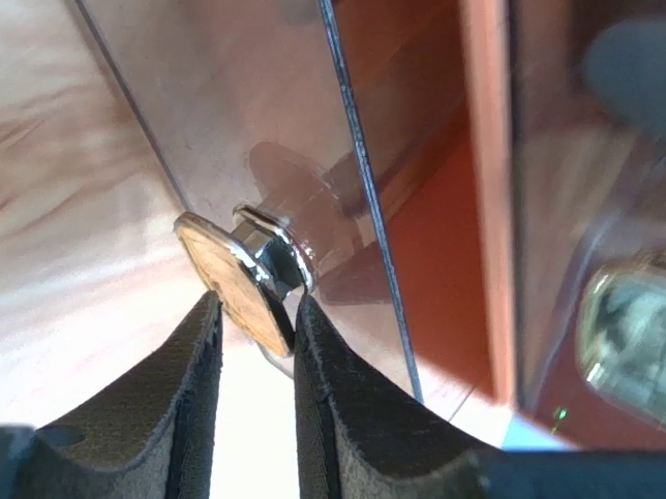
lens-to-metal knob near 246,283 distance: 13 cm
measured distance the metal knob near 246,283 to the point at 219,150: 3 cm
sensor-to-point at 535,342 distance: 16 cm
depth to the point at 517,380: 18 cm
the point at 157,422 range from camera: 8 cm
